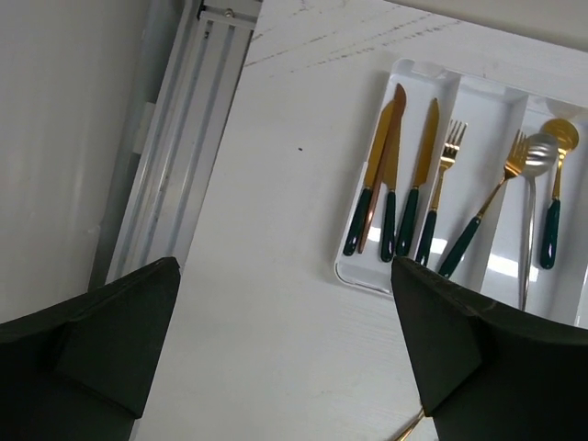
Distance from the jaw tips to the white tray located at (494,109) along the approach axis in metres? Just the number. 0.303
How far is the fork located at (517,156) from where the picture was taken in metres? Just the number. 0.405
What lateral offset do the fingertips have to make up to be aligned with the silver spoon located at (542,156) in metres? right 0.290
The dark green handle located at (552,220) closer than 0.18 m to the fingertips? no
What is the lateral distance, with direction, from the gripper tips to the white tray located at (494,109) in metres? right 0.250
